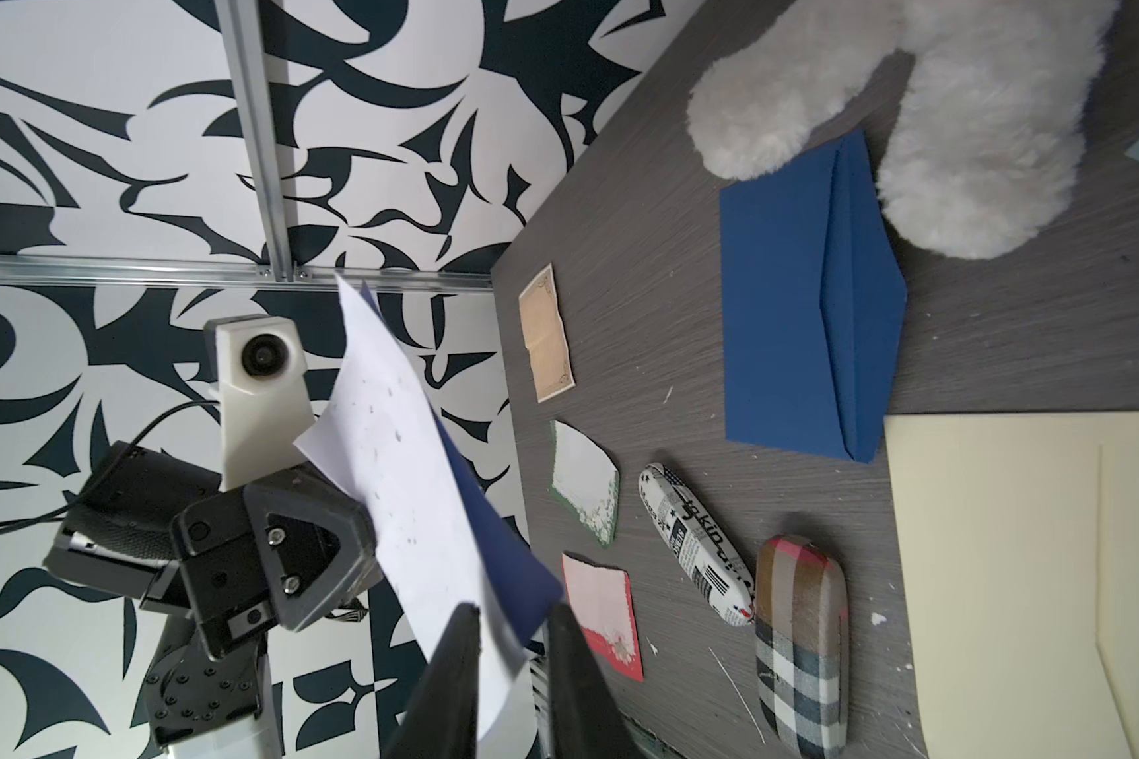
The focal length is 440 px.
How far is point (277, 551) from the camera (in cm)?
19.7
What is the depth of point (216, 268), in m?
0.777
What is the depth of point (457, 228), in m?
0.789
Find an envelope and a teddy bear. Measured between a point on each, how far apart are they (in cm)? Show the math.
Envelope: pixel (810, 274), depth ≈ 34.5 cm
Teddy bear: pixel (1000, 35), depth ≈ 19.7 cm
Difference in the image plane ≈ 7.0 cm
Depth difference = 34.5 - 19.7 = 14.8 cm
Straight-line distance = √(difference in the image plane² + depth difference²) = √(7.0² + 14.8²) = 16.4 cm
